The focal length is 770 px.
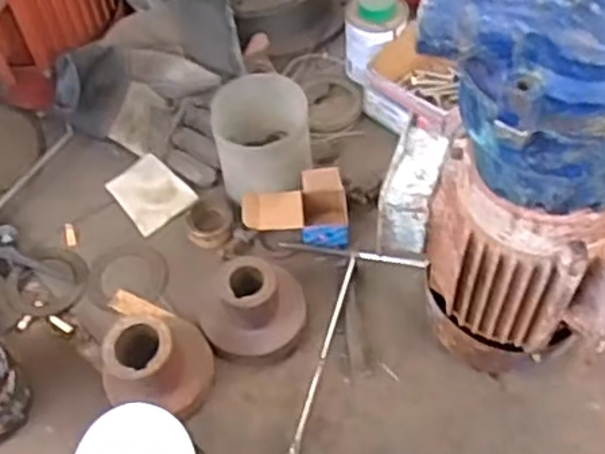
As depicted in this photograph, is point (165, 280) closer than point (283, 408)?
No

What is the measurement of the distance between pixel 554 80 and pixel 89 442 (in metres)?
0.584

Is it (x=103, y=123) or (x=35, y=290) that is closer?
(x=35, y=290)

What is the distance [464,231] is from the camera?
2.194ft

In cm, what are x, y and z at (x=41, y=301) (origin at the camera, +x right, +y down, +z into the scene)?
(-31.2, 8.9, 91.1)

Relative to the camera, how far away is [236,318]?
0.811m

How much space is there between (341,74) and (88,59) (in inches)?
14.02

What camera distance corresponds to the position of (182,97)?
3.291 feet

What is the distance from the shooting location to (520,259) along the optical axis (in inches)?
25.26

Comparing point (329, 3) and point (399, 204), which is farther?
point (329, 3)

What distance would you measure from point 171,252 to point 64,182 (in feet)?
0.631

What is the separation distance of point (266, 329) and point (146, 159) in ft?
1.061

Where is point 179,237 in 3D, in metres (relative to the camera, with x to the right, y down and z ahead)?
(-0.152, 0.014, 0.954)

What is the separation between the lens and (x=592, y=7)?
484 mm

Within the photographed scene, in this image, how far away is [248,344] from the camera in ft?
2.681

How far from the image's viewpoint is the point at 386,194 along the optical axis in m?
0.686

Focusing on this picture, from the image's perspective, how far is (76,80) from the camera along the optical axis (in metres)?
0.953

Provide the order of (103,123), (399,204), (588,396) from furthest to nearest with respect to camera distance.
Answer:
(103,123)
(588,396)
(399,204)

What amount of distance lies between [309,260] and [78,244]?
290 mm

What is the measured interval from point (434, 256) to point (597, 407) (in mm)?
257

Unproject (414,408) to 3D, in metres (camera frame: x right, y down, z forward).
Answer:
(0.119, 0.194, 0.809)

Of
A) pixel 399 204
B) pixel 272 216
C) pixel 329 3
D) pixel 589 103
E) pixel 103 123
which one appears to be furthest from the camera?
pixel 329 3

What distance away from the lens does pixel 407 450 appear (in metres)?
0.784
